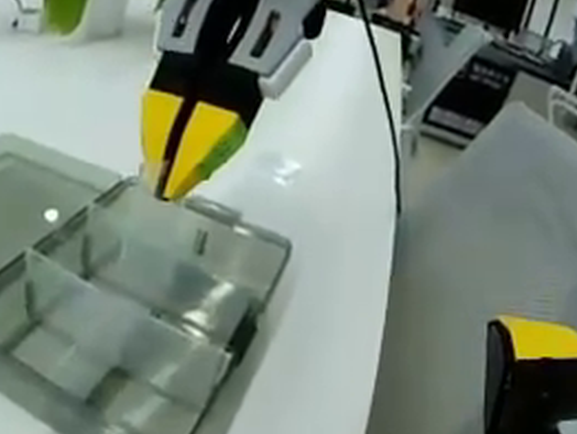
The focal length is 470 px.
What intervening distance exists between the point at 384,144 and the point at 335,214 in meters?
0.226

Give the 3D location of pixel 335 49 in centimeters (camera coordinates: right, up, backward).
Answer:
(12.0, 39.3, -105.4)

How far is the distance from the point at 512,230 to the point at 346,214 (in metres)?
0.164

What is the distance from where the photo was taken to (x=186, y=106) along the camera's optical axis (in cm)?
20.6

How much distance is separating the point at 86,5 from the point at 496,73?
2.699 meters

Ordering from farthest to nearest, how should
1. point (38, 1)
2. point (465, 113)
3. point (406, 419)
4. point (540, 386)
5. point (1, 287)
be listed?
point (465, 113) → point (38, 1) → point (406, 419) → point (1, 287) → point (540, 386)

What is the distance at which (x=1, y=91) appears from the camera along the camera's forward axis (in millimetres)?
416

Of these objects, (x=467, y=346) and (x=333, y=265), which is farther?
(x=333, y=265)

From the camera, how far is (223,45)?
0.730ft

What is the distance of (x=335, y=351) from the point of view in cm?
28.2

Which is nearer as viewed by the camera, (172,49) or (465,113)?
(172,49)

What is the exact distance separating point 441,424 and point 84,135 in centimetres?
37.5

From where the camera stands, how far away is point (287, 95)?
66.1 centimetres

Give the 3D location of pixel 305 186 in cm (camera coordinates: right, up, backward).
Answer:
(1.6, 2.9, -44.5)

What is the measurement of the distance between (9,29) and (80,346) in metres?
0.606

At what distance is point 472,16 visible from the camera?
9.792 ft

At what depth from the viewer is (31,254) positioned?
198 mm

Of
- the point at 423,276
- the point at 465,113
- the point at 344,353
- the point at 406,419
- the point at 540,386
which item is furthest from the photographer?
the point at 465,113

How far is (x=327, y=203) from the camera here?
431 millimetres

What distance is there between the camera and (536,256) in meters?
0.263

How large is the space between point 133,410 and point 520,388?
0.592 feet

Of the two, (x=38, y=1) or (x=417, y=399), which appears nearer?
(x=417, y=399)

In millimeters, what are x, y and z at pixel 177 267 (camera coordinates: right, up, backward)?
(-72, -35, -299)
